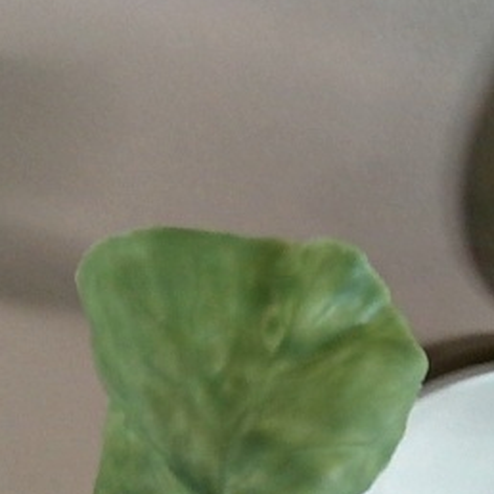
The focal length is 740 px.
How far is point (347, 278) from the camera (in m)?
0.16
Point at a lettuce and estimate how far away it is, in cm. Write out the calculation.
Position in the image: (259, 360)
Endpoints: (99, 463), (395, 443)
Span in pixels = sqrt((395 - 99)^2 + (463 - 443)^2) = 297 px
Physical span: about 6.7 cm
Distance = focal length * physical span / span in pixels = 740 * 6.7 / 297 = 16.7 cm
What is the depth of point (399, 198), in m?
0.30
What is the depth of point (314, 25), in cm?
25.4
